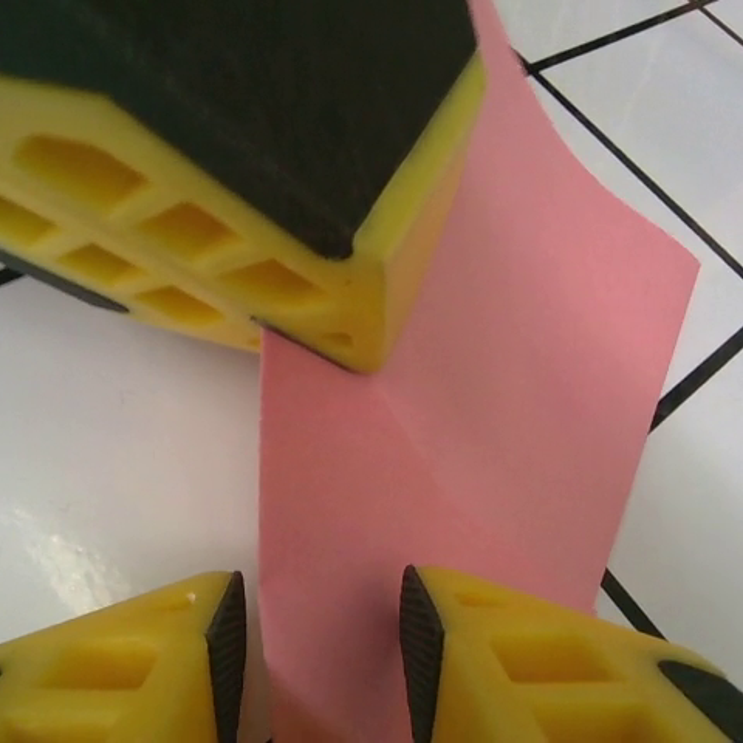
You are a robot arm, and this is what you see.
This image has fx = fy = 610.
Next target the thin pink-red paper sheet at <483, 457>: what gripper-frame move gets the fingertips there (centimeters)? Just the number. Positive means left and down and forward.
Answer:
(-3.1, -0.5, 3.2)
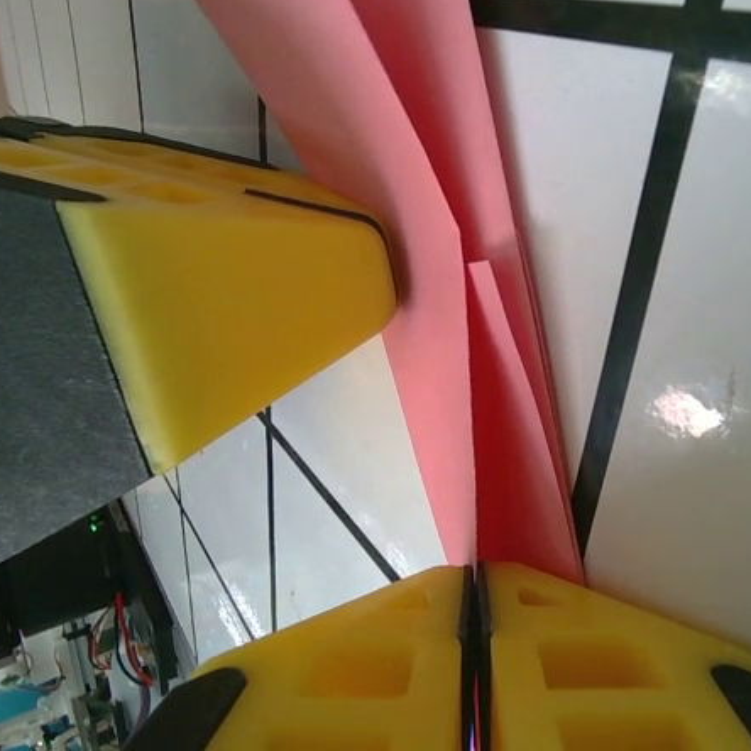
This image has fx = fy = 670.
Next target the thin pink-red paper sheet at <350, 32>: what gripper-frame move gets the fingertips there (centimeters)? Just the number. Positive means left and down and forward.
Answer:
(1.7, -7.1, 3.2)
